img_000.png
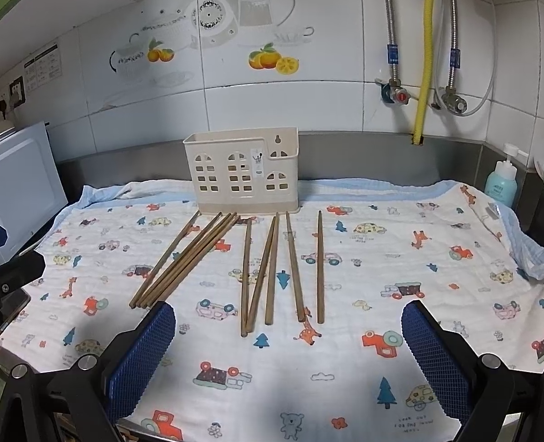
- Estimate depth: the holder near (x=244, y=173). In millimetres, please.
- 463 millimeters
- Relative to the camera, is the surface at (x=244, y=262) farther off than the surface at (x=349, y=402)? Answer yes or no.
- yes
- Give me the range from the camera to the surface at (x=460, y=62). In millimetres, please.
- 428 millimeters
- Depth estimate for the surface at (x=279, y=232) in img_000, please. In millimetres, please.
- 451 millimeters
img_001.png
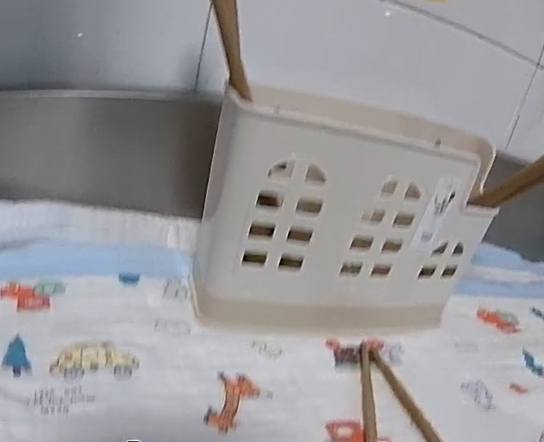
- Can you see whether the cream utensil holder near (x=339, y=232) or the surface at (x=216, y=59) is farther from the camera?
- the surface at (x=216, y=59)
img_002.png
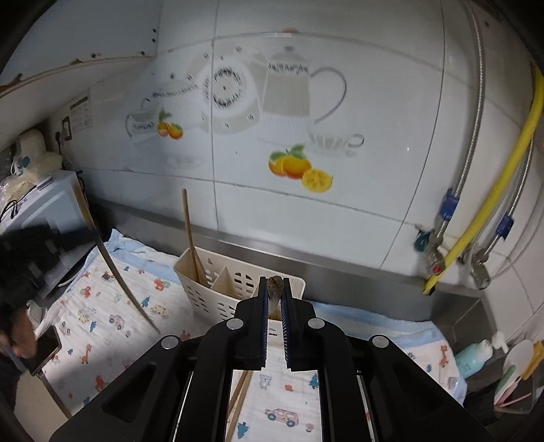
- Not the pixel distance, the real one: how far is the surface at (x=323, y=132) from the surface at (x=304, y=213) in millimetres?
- 136 millimeters
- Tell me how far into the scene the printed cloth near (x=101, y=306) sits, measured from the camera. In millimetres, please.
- 347 millimeters
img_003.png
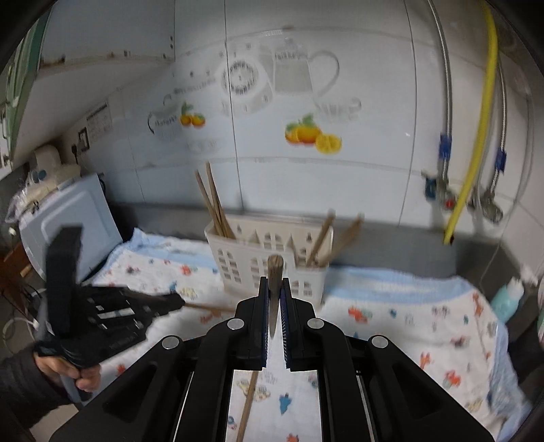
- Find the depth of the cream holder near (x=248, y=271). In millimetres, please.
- 330 millimeters
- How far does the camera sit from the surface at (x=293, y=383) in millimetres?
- 240 millimeters
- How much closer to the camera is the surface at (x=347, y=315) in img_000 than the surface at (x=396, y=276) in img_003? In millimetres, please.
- 88 millimeters
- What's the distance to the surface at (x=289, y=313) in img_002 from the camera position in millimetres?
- 89 millimeters
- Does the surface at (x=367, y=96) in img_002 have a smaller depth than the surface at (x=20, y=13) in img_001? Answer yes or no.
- yes
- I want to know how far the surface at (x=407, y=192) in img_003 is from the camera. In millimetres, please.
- 327 millimeters
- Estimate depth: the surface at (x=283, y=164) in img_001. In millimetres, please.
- 251 millimeters
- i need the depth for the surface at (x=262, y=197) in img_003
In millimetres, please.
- 425 millimeters
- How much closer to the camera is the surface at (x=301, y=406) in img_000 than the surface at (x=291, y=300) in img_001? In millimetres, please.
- 89 millimeters
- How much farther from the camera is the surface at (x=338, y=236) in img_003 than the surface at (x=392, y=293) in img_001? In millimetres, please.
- 72 millimeters
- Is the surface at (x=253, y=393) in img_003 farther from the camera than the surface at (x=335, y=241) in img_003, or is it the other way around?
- the surface at (x=335, y=241) in img_003
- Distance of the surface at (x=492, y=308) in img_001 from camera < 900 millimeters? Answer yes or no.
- yes
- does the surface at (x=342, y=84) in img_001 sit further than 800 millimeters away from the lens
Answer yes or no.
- no
